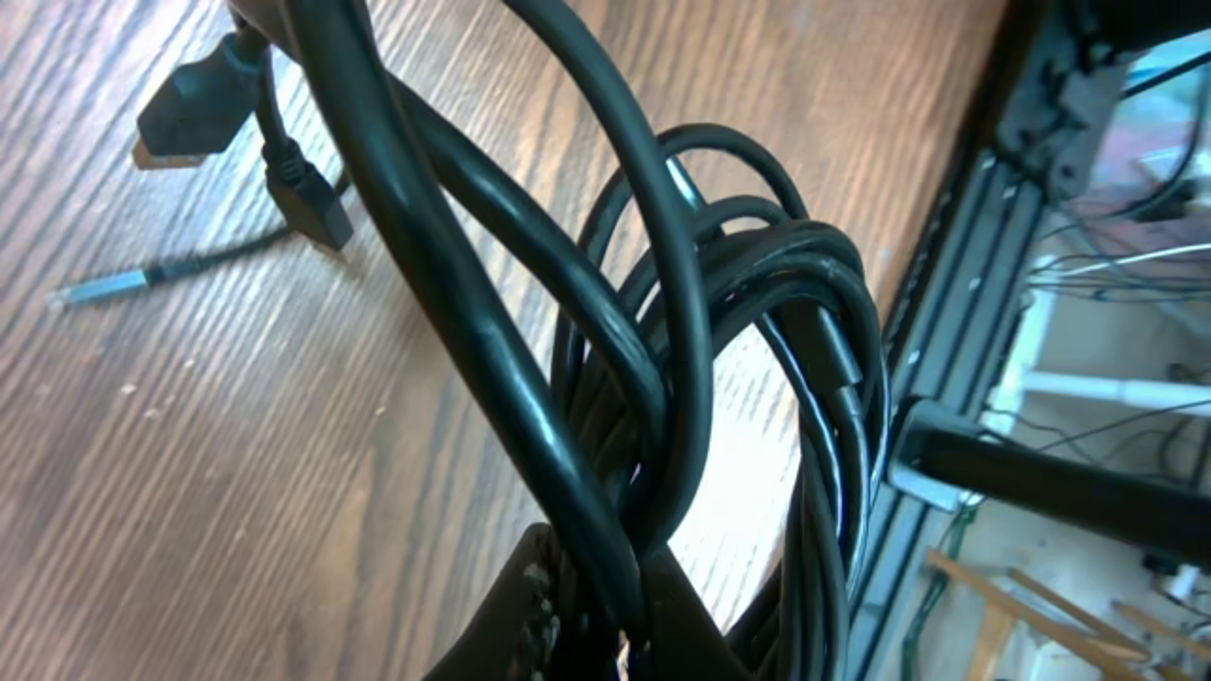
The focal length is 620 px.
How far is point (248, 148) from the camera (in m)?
0.210
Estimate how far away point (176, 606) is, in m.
0.213
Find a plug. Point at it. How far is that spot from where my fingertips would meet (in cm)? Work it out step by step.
Where the fingertips would meet: at (600, 559), depth ≈ 9.5 cm
Plug: at (305, 195), depth ≈ 19.5 cm
Forward = object depth - fingertip depth = 19.5 - 9.5 = 10.0 cm
Right of the fingertips ≈ -9.5 cm
Down from the fingertips ≈ -8.0 cm
Total distance = √(forward² + right² + down²) = √(10.0² + (-9.5)² + (-8.0)²) = 15.9 cm
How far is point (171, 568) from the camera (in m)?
0.212
